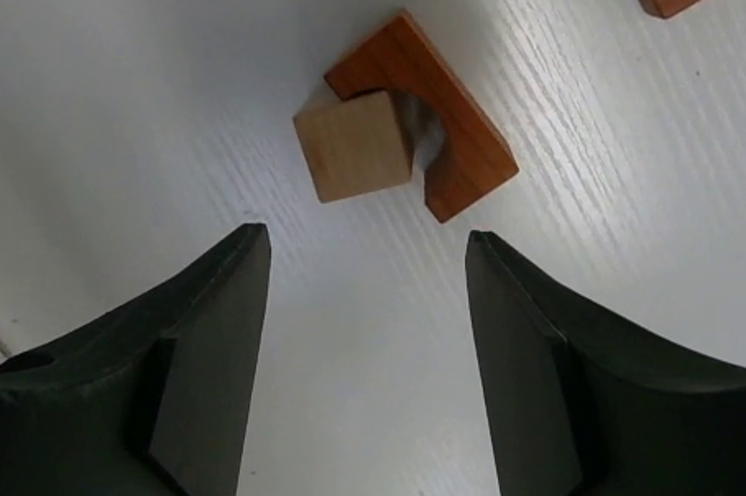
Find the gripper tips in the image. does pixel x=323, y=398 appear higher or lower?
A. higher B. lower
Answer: B.
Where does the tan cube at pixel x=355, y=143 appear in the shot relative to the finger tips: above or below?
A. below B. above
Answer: B.
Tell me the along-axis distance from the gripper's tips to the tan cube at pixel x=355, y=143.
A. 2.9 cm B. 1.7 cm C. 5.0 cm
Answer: C.
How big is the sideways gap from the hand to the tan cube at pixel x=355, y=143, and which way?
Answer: Left: 0.2 cm
